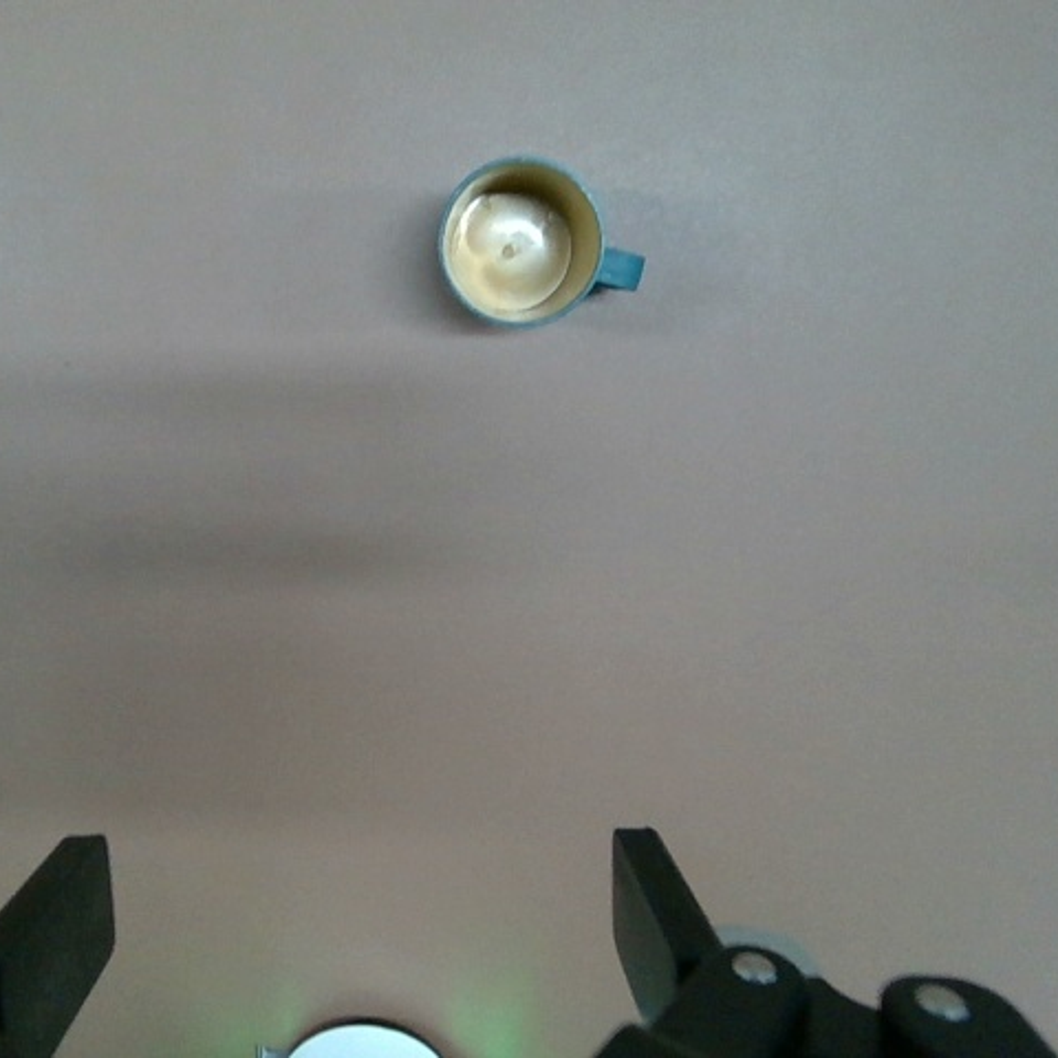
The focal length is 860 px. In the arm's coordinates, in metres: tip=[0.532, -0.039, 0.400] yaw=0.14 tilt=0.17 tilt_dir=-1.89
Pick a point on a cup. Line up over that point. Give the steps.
Cup: pixel (527, 252)
Spot straight below the gripper: (446, 458)
Error right in the picture: about 0.050 m
Error up in the picture: about 0.127 m
Picture right, in the arm's axes = (cos(yaw), sin(yaw)) = (cos(0.14), sin(0.14)) = (0.990, 0.140)
Picture up, in the arm's axes = (-sin(yaw), cos(yaw)) = (-0.140, 0.990)
Move = error right * picture right + error up * picture up = 0.050 * (0.990, 0.140) + 0.127 * (-0.140, 0.990) = (0.032, 0.133) m
New position = tip + move = (0.532, -0.039) + (0.032, 0.133) = (0.564, 0.094) m
Distance to move = sqrt(0.032^2 + 0.133^2) = 0.137 m
Lined up to begin with (within 0.02 m)? 0.137 >= 0.02, so no
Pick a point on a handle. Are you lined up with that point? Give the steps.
Handle: pixel (620, 274)
Spot straight below the gripper: (446, 458)
Error right in the picture: about 0.103 m
Error up in the picture: about 0.114 m
Picture right, in the arm's axes = (cos(yaw), sin(yaw)) = (cos(0.14), sin(0.14)) = (0.990, 0.140)
Picture up, in the arm's axes = (-sin(yaw), cos(yaw)) = (-0.140, 0.990)
Move = error right * picture right + error up * picture up = 0.103 * (0.990, 0.140) + 0.114 * (-0.140, 0.990) = (0.086, 0.127) m
New position = tip + move = (0.532, -0.039) + (0.086, 0.127) = (0.618, 0.088) m
Distance to move = sqrt(0.086^2 + 0.127^2) = 0.153 m
Lined up (within 0.02 m)? 0.153 >= 0.02, so no
